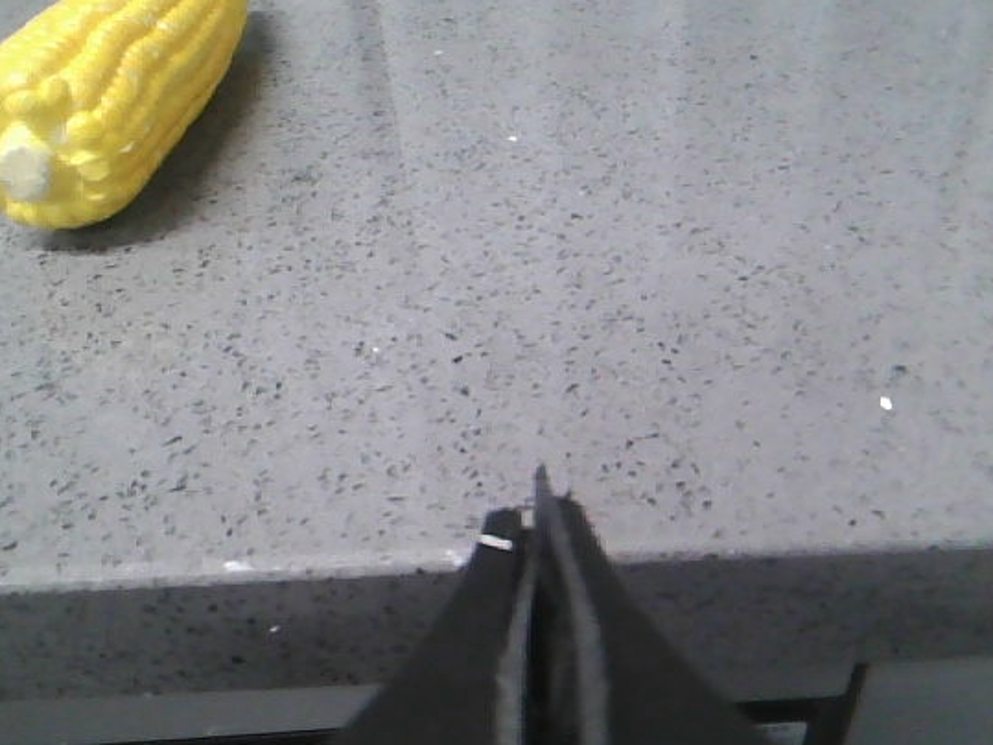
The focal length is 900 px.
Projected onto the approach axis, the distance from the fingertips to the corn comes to 137 millimetres.
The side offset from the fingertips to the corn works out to 117 millimetres to the left.
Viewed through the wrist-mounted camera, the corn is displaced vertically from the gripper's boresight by 41 millimetres up.
